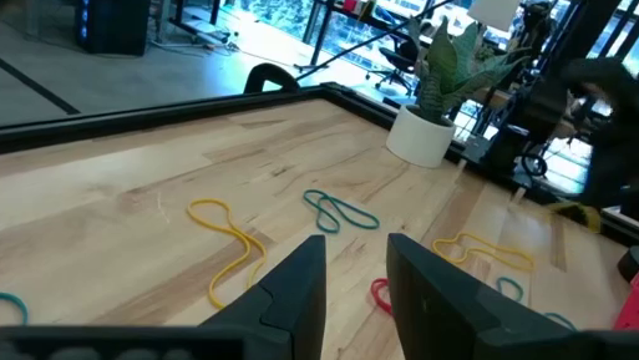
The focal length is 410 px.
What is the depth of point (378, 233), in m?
0.433
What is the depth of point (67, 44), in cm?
310.8
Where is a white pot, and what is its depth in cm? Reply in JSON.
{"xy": [419, 138], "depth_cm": 64.4}
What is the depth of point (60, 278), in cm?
25.7
